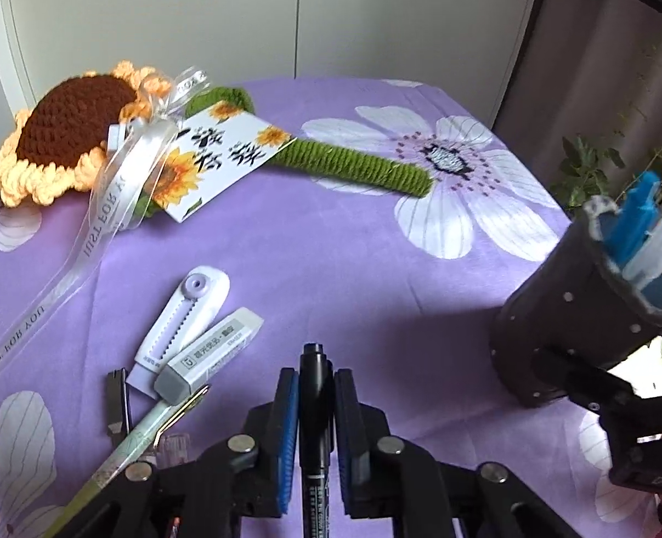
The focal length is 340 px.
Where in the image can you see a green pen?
(126, 457)

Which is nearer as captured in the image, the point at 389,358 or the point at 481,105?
the point at 389,358

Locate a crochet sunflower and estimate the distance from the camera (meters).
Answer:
(66, 123), 0.195 meters

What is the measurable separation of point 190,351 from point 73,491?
0.331 ft

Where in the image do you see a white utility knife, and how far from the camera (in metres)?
(181, 320), 0.156 metres

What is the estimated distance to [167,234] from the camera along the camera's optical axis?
20.7 cm

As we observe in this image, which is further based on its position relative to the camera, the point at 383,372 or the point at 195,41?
the point at 195,41

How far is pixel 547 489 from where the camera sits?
0.125 m

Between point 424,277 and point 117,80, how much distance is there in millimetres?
320

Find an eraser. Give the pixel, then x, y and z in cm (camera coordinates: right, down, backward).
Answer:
[209, 353], at (-5.6, 3.8, -14.4)

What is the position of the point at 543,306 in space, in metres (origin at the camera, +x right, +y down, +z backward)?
(0.097, 0.015, -0.131)

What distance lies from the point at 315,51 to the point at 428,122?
0.345m

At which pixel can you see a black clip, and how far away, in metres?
(117, 408), 0.126 metres

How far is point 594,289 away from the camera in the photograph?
0.100m

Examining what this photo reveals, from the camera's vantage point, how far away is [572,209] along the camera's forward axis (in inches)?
16.74

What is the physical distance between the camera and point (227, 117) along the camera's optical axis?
0.246 metres

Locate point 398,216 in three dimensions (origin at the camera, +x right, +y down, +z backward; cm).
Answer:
(4.9, -3.8, -23.9)

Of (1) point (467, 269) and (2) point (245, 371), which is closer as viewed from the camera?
(2) point (245, 371)

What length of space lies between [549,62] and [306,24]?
1.916ft

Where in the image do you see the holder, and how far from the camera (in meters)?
(576, 320), 0.112 meters

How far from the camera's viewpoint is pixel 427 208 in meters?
0.248

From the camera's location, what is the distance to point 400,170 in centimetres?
24.3

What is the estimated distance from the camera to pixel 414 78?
642 mm
